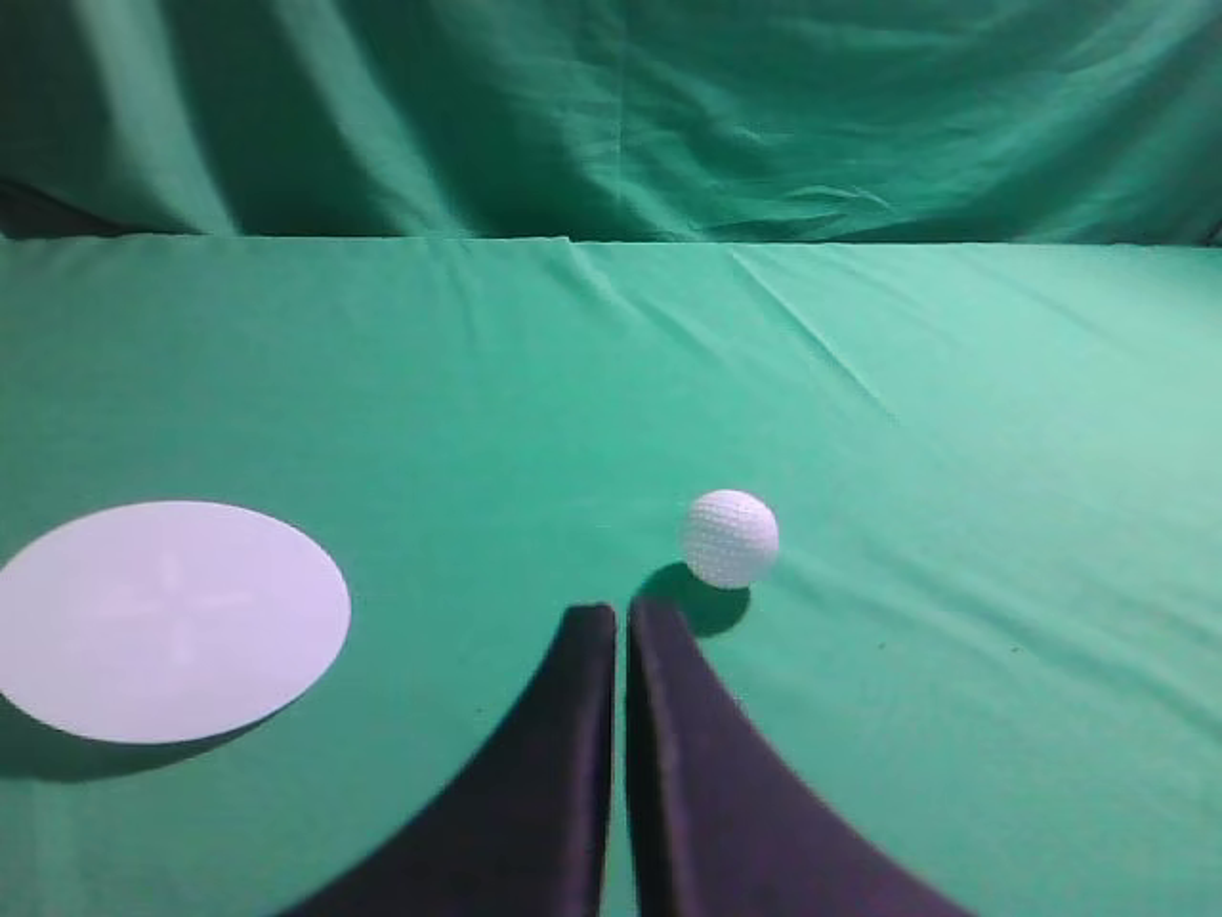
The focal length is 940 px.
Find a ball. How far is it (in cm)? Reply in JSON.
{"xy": [732, 537], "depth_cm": 36.8}
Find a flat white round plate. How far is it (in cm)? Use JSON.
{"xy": [168, 618], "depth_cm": 33.3}
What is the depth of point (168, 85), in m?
0.637
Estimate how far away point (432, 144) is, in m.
0.715
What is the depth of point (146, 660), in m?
0.316
